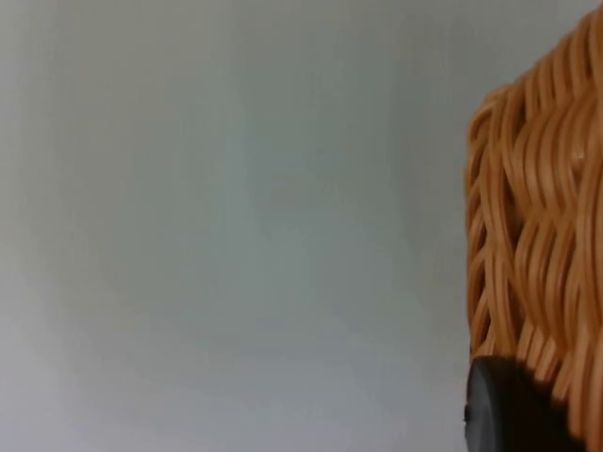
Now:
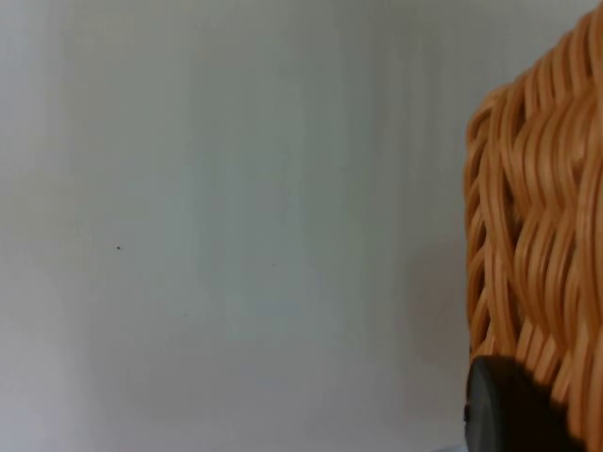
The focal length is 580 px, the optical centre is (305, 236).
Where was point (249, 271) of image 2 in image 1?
[241, 418]
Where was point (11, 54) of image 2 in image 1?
[38, 290]
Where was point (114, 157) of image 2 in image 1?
[123, 350]
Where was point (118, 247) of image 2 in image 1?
[133, 419]
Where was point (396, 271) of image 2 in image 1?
[370, 395]
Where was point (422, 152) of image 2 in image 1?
[383, 293]
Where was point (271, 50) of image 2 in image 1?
[243, 240]
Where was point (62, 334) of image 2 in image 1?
out of view
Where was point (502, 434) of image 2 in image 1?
on the gripper
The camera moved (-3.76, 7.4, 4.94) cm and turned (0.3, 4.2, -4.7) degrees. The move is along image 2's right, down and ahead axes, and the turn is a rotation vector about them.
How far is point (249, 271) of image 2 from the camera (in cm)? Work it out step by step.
Same point in image 1: (241, 418)
Lens distortion: small
Corrected for the turn = (241, 418) rotated by (-0.3, -4.2, 4.7) degrees = (182, 416)
Shift in y = 416 − 271 = 145 px
Pixels from centre = 416 − 236 = 180 px
Depth = (focal length × move down − pixels from centre × move ahead) / shift = (580 × 7.4 − 180 × 4.94) / 145 = (4292 − 889.2) / 145 = 3402.8 / 145 = 23.5 cm
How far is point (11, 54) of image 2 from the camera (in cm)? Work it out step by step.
Same point in image 1: (38, 290)
Lens distortion: small
Corrected for the turn = (38, 290) rotated by (-0.3, -4.2, 4.7) degrees = (-19, 270)
Shift in y = 270 − 54 = 216 px
Pixels from centre = 270 − 236 = 34 px
Depth = (focal length × move down − pixels from centre × move ahead) / shift = (580 × 7.4 − 34 × 4.94) / 216 = (4292 − 167.96) / 216 = 4124.04 / 216 = 19.1 cm
